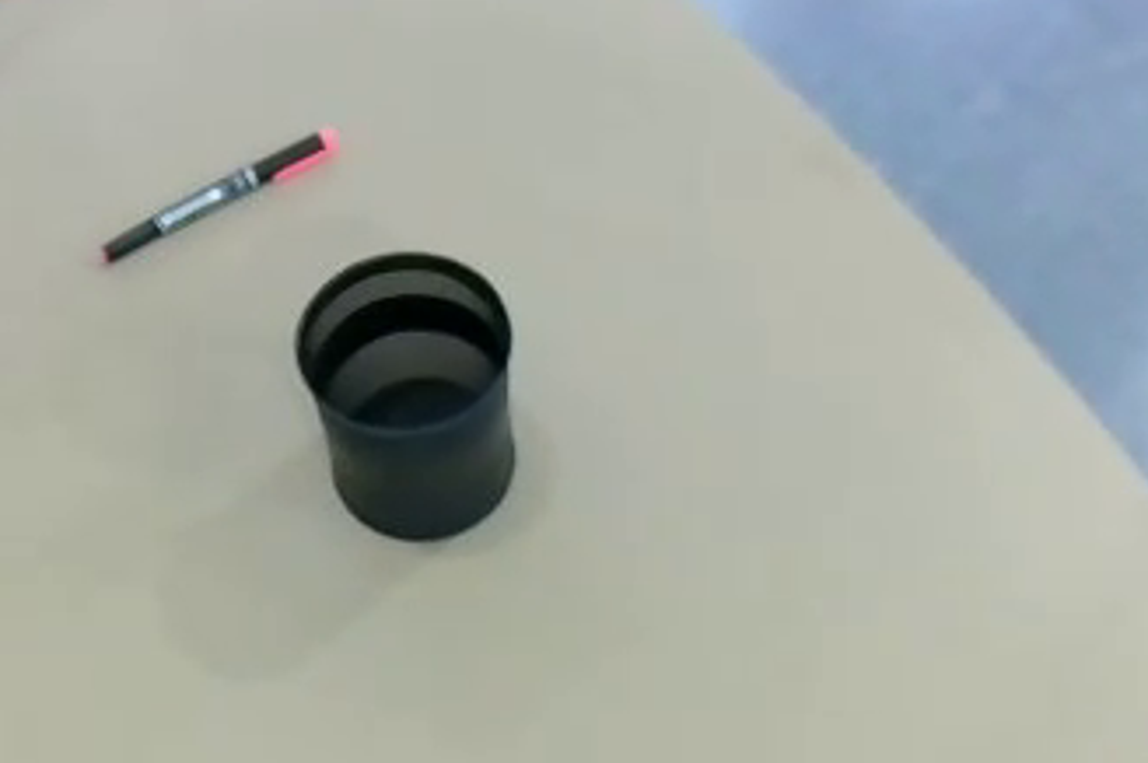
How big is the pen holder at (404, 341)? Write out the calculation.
True size ≈ 11.8 cm
Edge pixels: (401, 253), (409, 537)
Apparent size = √((409 − 401)² + (537 − 253)²) = 284 px
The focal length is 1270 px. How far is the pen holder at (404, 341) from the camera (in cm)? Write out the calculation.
Distance from the camera = focal length × true size / apparent size = 1270 × 11.8 / 284 = 52.8 cm
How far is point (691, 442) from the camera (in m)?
0.56
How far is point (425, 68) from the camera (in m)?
0.66
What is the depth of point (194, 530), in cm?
56.0
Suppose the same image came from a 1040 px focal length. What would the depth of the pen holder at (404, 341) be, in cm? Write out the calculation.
Distance from the camera = focal length × true size / apparent size = 1040 × 11.8 / 284 = 43.2 cm
